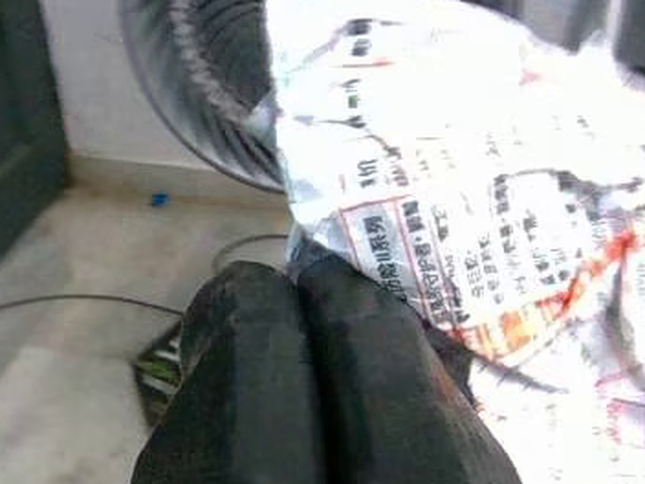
- Distance of point (453,308) from the lens, in mm? Format: JSON
- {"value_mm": 95}
- how far apart point (493,264) and point (422,341)
Answer in mm. Format: JSON
- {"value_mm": 24}
- how much further back is point (517,279) compared to point (422,341)
Answer in mm. Format: JSON
- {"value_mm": 22}
- How far is point (407,21) from me, looking through this camera, in mm? Format: JSON
- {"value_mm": 109}
- Where along the depth axis is point (413,101), counting from the camera, in mm? Format: JSON
- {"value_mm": 100}
- Next, the distance between point (413,101) and point (407,21). Answer in mm. Format: JSON
- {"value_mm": 16}
- What's the spatial distance between point (517,279) and point (453,308), in mm? Format: JSON
- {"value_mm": 9}
